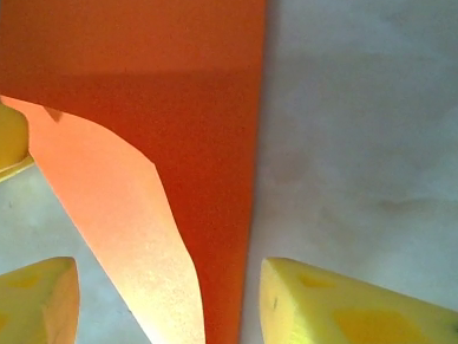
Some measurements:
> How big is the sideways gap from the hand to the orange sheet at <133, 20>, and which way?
0.012 m to the left
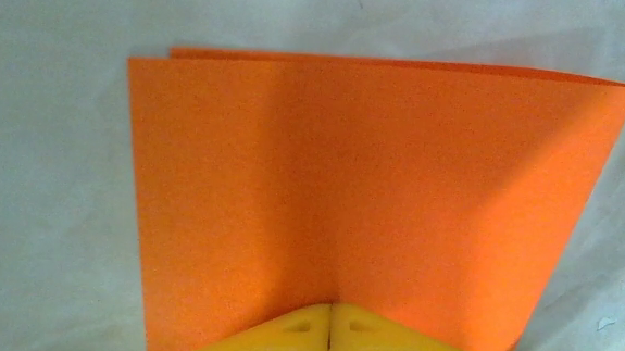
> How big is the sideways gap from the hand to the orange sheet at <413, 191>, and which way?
0.017 m to the right
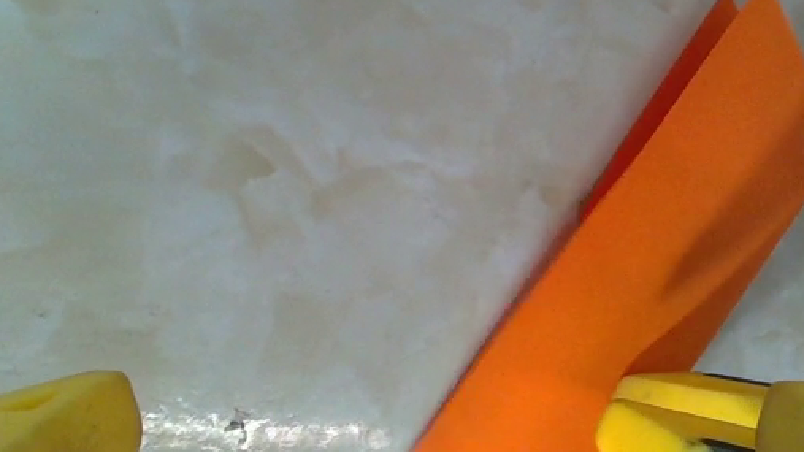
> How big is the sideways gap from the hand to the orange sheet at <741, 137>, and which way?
0.114 m to the right
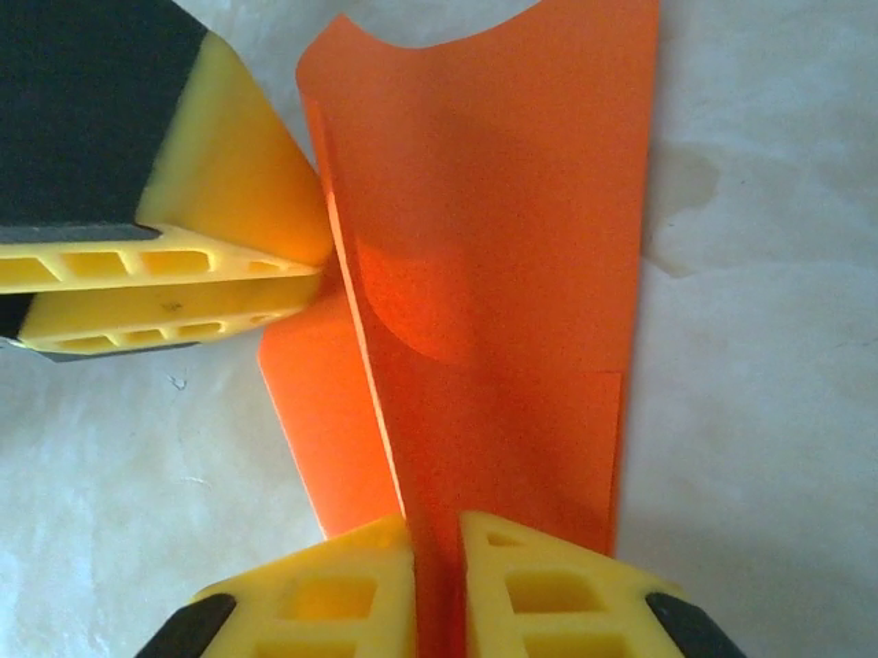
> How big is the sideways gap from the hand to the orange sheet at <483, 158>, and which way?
0.010 m to the right
